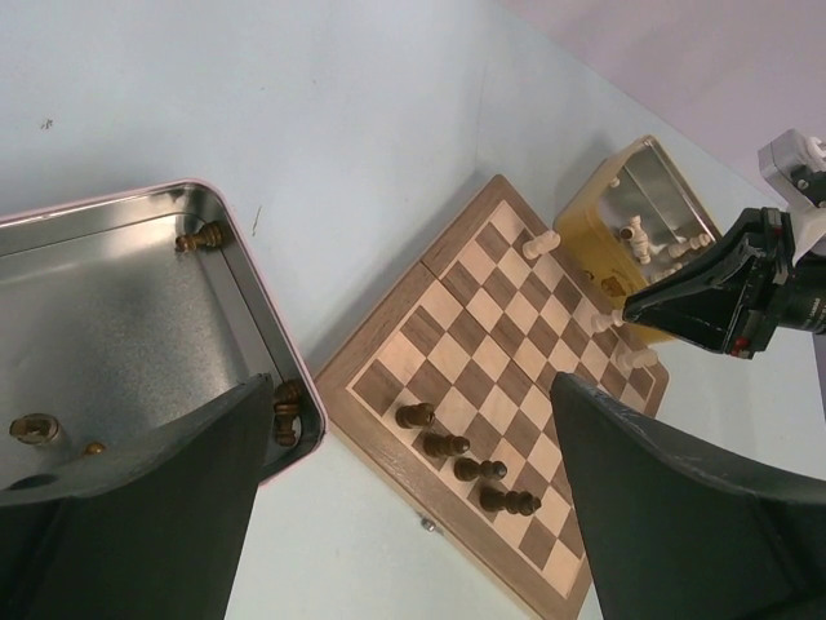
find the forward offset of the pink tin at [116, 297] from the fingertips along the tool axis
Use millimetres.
121 millimetres
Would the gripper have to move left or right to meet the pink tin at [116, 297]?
left
